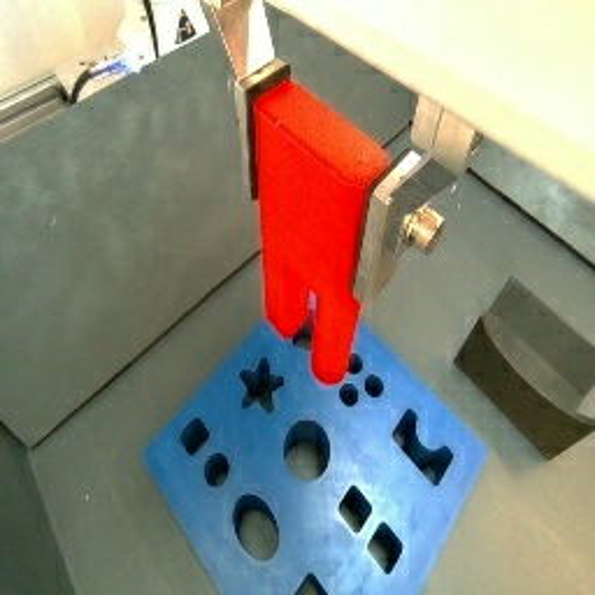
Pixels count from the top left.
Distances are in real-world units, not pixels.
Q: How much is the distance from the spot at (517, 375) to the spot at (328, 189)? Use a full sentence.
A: Between the spot at (517, 375) and the spot at (328, 189), the distance is 33.1 centimeters.
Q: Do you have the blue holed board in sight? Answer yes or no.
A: yes
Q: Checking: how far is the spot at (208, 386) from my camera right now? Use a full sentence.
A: The spot at (208, 386) has a depth from the camera of 35.9 centimeters.
